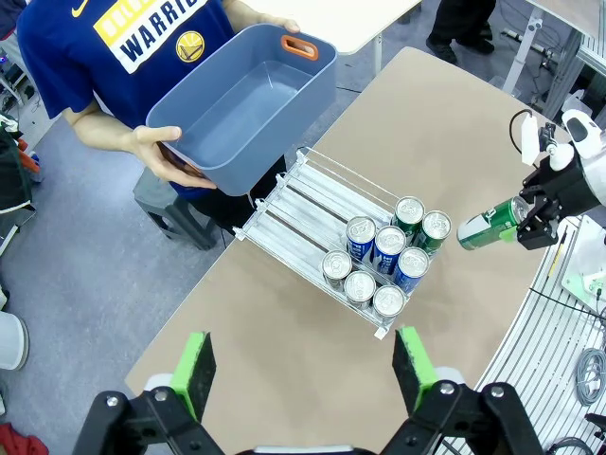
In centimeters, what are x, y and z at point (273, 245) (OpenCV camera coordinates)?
(-6.6, 3.1, 72.4)

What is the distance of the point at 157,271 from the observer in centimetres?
171.8

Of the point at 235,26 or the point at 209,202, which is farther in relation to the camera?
the point at 209,202

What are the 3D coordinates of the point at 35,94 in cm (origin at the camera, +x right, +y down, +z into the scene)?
(-295.2, -149.3, 269.1)

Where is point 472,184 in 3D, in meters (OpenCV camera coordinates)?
(0.388, -0.105, 0.714)

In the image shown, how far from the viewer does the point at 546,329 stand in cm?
68.9

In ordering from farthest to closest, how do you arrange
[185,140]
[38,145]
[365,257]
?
1. [38,145]
2. [365,257]
3. [185,140]

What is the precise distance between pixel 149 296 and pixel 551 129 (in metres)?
1.816

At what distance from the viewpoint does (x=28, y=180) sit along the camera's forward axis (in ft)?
5.884

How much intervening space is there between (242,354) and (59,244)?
77.10 inches

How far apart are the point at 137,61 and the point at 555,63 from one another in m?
2.834

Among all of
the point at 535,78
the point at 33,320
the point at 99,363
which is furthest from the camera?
the point at 535,78

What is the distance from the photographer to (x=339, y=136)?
0.805m

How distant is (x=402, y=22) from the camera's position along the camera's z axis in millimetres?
2172

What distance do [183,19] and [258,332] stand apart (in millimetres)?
616

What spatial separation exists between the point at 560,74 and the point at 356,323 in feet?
6.806

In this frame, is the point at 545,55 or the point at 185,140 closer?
the point at 185,140

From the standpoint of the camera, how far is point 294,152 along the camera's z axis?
6.195 feet

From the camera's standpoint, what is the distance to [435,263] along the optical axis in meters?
0.665

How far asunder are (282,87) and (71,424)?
6.767 feet

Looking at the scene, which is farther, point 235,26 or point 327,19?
point 327,19

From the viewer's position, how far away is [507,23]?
2.121 m

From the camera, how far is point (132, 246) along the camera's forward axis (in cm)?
179.4
